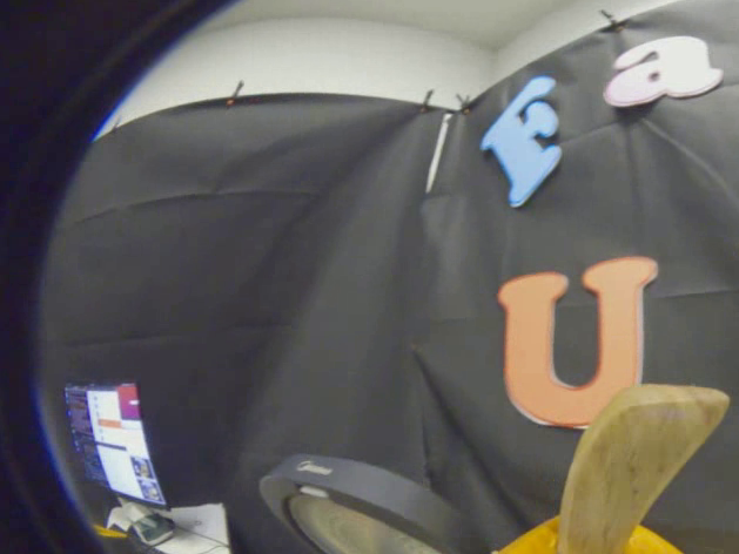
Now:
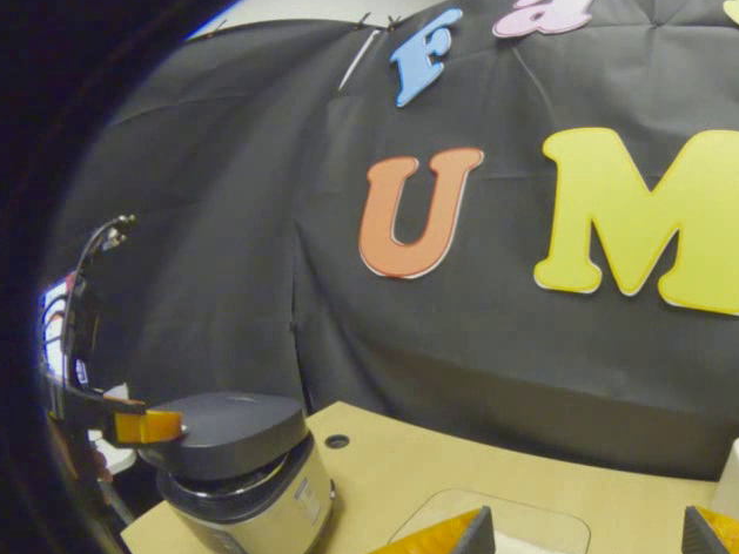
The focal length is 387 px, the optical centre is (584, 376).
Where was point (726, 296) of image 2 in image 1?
out of view
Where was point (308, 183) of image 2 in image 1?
[426, 296]
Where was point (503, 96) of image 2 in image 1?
[658, 184]
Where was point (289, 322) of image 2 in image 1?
[428, 455]
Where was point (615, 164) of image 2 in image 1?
out of view
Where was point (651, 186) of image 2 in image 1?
out of view
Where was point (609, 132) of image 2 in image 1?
out of view
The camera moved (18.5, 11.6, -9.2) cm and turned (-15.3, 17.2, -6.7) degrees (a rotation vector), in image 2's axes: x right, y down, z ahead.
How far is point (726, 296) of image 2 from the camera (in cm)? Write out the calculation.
In image 1: out of view, so can't triangulate
Depth: about 50.0 cm
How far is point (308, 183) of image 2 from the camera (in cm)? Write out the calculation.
In image 1: (426, 296)
Lens distortion: too large to triangulate
Depth: about 76.4 cm
